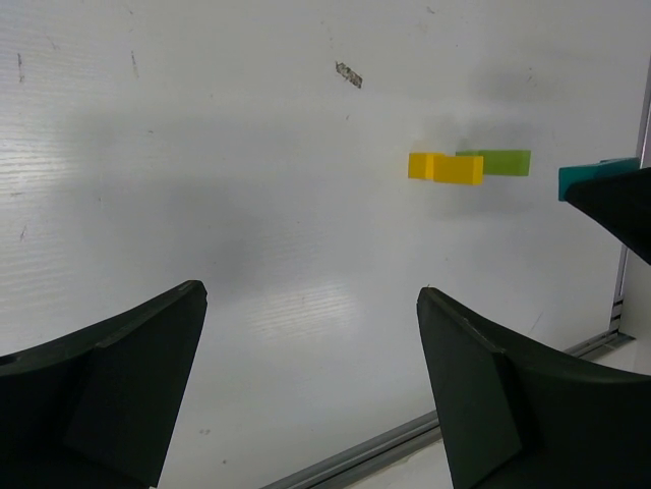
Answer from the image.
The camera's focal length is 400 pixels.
Query: Identify whether the teal arch block @ 604,168 is left or right of the gripper in the image.
Result: right
Query: Do we move right or left to line up with the small dark scrap @ 342,68?
Result: right
Query: For alignment with the green block @ 500,162, would you move the gripper left or right?
Result: right
